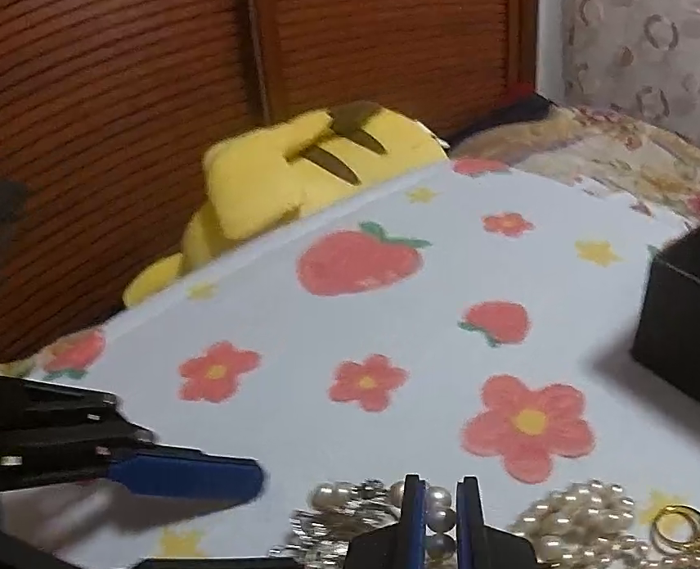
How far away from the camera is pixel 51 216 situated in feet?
2.323

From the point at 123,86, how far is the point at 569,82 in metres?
1.989

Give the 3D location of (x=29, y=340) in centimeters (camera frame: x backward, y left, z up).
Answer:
(-73.1, 55.4, -6.6)

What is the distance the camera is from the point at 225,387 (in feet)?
0.791

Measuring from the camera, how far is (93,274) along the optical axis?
787 millimetres

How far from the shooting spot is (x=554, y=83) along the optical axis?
2.091 meters

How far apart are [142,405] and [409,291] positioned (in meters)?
0.158

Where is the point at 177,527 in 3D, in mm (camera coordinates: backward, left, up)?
(-178, 73, -93)

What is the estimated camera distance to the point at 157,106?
76.6cm

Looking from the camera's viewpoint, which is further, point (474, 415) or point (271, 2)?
point (271, 2)

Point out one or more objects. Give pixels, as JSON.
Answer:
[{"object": "pearl strand", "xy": [440, 521]}]

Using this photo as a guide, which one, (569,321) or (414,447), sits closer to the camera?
(414,447)

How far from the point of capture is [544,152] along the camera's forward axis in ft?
3.374

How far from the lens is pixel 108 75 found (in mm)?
689

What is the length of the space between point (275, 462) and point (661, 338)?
17.5 centimetres

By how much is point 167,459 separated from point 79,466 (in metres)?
0.034

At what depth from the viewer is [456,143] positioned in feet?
3.533

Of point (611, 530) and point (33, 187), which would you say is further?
point (33, 187)
